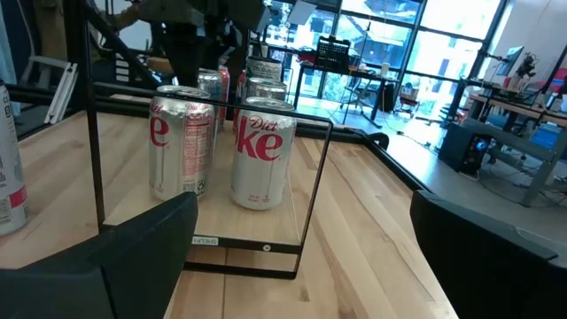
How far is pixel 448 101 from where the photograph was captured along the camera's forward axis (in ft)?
14.145

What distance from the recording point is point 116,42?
0.664 metres

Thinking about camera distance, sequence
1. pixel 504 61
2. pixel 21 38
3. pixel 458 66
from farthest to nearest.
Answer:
pixel 458 66, pixel 504 61, pixel 21 38

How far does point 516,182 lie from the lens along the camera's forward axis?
3.830 metres

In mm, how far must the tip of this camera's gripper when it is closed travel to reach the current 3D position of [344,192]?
456

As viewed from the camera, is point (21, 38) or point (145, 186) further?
point (21, 38)

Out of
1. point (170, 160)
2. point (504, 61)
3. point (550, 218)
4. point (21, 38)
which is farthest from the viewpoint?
point (504, 61)

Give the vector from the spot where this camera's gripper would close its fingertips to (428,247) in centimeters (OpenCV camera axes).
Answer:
(3.8, 1.1, -1.4)

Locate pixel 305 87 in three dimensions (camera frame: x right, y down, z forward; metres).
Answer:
(0.326, -1.027, 4.091)

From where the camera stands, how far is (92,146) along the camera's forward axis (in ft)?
0.781

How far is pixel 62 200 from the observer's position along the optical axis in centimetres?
35.1

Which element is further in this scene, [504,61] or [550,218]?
[504,61]

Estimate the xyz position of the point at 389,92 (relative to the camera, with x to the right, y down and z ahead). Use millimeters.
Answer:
(1571, -986, 4223)

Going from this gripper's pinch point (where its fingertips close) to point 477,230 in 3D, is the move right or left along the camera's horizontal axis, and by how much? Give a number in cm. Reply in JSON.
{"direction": "right", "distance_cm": 4.0}

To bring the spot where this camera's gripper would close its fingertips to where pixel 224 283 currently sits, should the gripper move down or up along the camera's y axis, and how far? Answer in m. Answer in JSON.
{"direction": "down", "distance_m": 0.107}

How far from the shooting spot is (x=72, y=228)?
12.35 inches

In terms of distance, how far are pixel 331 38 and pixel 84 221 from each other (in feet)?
12.407

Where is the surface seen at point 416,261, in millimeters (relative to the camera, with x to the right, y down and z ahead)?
(176, 133, 376)

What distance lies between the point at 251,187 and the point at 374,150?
22.83 inches

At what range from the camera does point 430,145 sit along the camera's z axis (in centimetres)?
425.8

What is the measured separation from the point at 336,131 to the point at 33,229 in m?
0.760

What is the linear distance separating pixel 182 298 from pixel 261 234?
0.314 ft

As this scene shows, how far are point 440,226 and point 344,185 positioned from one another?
50.1 cm

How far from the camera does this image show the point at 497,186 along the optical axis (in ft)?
11.692

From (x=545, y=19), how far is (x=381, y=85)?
2.095 metres

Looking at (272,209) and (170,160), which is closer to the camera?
(170,160)

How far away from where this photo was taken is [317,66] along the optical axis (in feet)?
12.218
